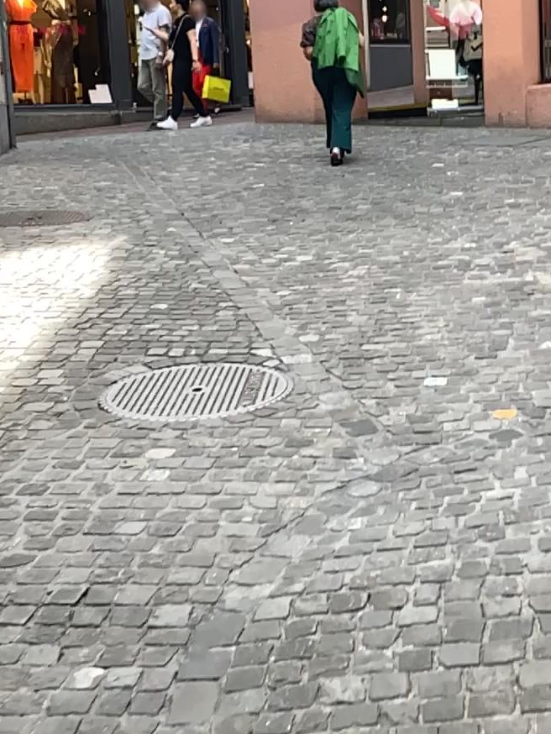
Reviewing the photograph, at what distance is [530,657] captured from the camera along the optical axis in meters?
2.89

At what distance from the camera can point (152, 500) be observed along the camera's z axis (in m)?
4.07

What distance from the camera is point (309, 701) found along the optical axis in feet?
9.46

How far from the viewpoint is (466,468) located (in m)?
4.05

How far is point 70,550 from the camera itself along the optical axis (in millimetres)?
3759

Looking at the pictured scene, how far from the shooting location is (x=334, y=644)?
3.10 meters
